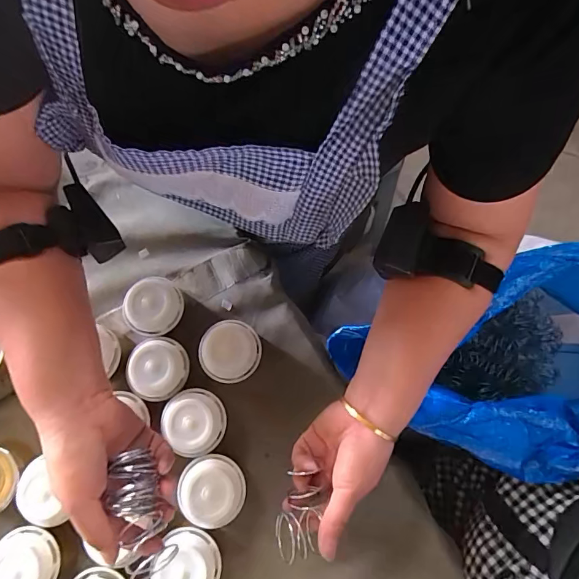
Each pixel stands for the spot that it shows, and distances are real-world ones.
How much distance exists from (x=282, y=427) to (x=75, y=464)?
8.66 inches

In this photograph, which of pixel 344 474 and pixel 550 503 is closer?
pixel 344 474

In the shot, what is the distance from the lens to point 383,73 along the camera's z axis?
21.9 cm

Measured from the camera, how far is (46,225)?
13.44 inches

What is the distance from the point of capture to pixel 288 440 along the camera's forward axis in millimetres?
451

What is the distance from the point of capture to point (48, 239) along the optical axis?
340 millimetres

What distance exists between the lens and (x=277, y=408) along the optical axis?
18.06 inches

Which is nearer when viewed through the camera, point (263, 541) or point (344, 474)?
point (344, 474)

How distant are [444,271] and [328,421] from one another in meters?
0.174

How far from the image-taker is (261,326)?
47.7cm

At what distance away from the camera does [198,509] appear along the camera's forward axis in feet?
1.259

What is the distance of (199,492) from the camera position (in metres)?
0.388

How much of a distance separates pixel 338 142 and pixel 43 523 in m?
0.439

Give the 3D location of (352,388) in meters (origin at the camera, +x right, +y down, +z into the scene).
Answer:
(0.057, 0.090, 0.365)

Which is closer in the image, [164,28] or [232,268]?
[164,28]

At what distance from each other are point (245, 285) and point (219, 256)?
50mm

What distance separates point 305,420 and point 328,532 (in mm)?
137

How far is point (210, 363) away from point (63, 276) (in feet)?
0.532

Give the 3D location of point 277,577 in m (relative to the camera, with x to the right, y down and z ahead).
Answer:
(-0.012, 0.301, 0.418)

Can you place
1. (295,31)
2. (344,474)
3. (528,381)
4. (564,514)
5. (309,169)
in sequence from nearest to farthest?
1. (295,31)
2. (309,169)
3. (344,474)
4. (564,514)
5. (528,381)

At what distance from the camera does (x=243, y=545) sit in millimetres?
427

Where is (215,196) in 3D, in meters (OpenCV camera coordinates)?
(-0.058, -0.074, 0.316)

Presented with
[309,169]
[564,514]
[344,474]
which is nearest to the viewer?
[309,169]
